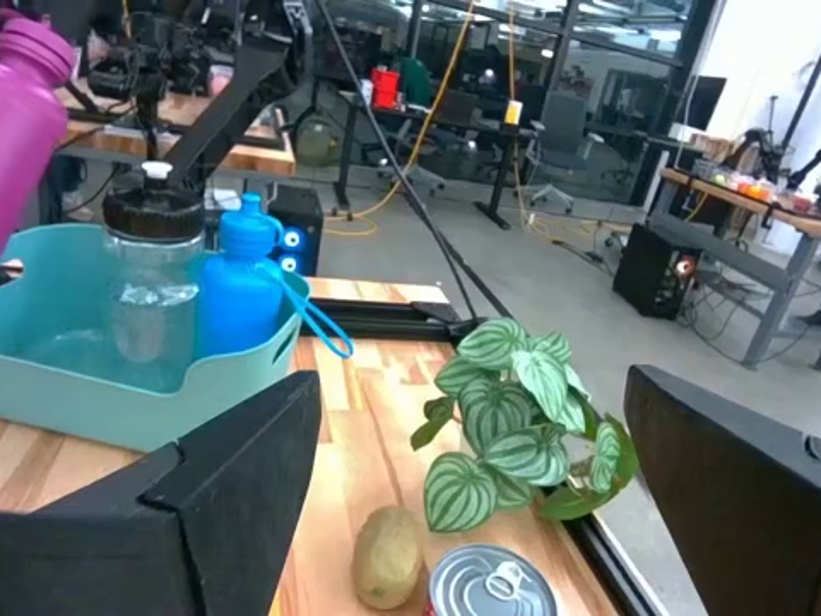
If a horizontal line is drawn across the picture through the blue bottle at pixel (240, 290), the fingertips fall below it.
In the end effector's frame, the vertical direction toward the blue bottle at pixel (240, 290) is down.
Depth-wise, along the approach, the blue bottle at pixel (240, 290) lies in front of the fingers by 34.9cm.
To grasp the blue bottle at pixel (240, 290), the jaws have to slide left.
